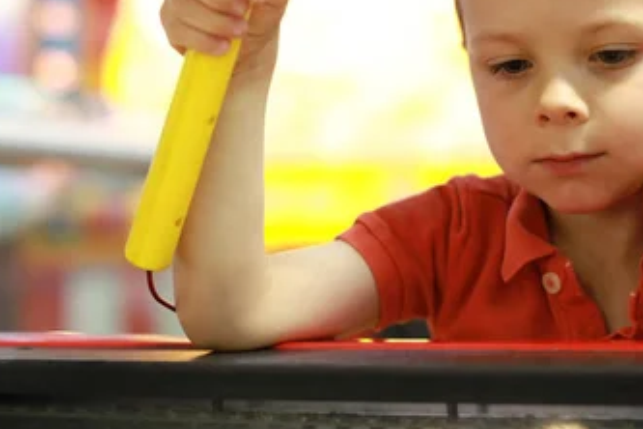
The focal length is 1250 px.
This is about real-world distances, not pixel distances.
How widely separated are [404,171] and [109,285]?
912 mm

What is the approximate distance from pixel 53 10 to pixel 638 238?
9.67 feet

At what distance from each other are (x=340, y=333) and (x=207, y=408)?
0.76ft

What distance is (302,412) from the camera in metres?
0.66

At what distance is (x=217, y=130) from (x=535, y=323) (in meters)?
0.27

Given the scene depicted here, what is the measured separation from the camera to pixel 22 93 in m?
3.05

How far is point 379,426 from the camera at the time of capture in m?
0.65

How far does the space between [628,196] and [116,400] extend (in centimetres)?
38

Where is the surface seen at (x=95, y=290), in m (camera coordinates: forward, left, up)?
(3.52, 0.63, -0.21)

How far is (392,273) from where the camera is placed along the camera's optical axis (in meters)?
0.93

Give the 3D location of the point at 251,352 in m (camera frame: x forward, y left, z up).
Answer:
(0.75, 0.04, -0.08)

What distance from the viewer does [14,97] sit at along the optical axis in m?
3.00

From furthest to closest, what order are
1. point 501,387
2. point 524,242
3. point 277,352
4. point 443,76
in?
point 443,76, point 524,242, point 277,352, point 501,387

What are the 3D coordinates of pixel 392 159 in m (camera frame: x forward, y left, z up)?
(3.36, -0.19, 0.15)

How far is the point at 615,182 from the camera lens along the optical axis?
31.6 inches

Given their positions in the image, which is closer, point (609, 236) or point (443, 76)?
point (609, 236)

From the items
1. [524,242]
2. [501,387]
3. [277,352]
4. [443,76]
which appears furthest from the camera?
[443,76]

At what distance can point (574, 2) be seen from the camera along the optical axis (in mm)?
766

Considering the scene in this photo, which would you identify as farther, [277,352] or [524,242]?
[524,242]

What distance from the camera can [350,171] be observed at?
3380 millimetres

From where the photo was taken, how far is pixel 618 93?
77 cm

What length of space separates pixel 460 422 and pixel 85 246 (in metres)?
3.20
